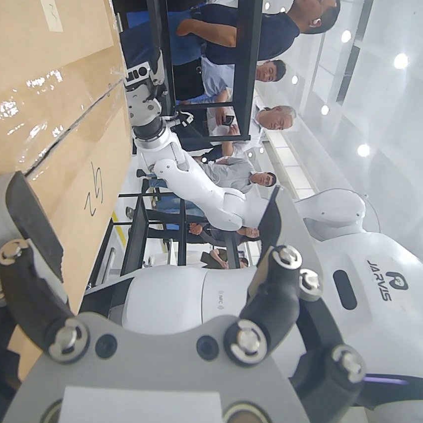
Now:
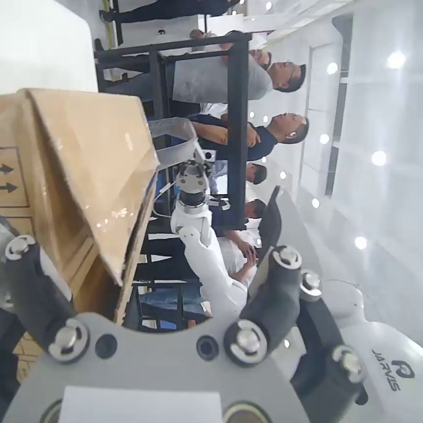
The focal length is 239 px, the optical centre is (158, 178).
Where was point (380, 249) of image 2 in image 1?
[382, 156]
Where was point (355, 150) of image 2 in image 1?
[377, 50]
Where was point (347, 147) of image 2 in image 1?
[369, 47]
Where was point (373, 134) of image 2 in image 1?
[400, 32]
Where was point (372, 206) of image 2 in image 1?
[383, 113]
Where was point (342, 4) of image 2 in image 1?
out of view
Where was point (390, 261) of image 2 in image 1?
[389, 169]
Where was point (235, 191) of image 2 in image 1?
[241, 100]
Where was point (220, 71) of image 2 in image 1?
out of view
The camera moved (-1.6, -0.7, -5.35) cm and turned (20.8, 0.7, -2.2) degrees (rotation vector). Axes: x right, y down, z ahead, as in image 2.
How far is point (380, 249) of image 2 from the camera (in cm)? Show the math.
Same point in image 1: (382, 156)
Lens distortion: too large to triangulate
Estimated depth ≈ 404.9 cm
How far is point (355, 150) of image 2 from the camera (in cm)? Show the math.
Same point in image 1: (377, 50)
Lens distortion: too large to triangulate
Estimated depth ≈ 443.9 cm
